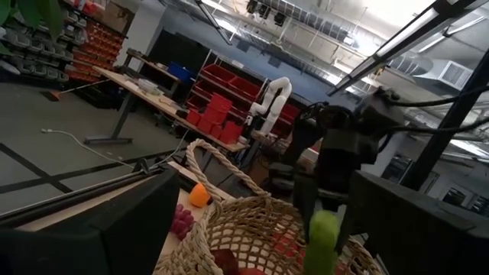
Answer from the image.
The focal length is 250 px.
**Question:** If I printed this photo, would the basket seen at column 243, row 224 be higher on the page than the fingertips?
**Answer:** No

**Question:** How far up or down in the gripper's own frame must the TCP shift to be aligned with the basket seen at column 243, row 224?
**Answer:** 9.3 inches down

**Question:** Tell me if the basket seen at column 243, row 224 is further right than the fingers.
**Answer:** No

